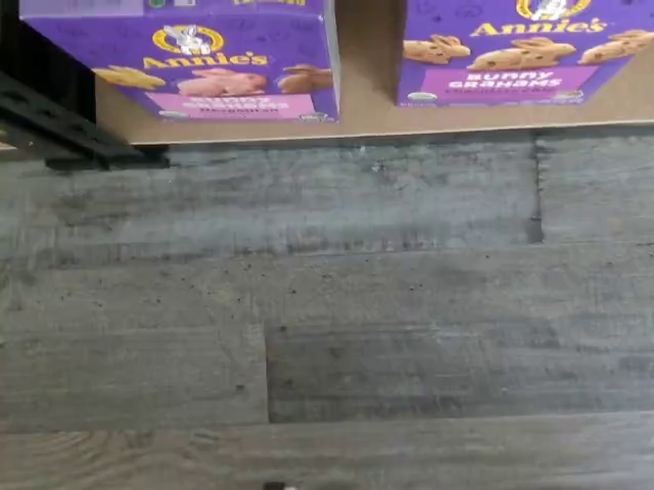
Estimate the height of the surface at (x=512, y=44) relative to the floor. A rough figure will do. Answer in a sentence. The surface at (x=512, y=44) is 193 millimetres above the floor.
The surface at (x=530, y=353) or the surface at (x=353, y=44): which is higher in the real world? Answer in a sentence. Of the surface at (x=530, y=353) and the surface at (x=353, y=44), the surface at (x=353, y=44) is higher.
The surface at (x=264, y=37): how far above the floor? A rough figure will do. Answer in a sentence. Relative to the floor, the height of the surface at (x=264, y=37) is 243 millimetres.
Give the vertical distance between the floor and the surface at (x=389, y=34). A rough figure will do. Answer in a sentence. Measured up from the floor, the surface at (x=389, y=34) is at 73 millimetres.
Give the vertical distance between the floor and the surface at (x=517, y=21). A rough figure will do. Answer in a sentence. Measured up from the floor, the surface at (x=517, y=21) is at 222 millimetres.
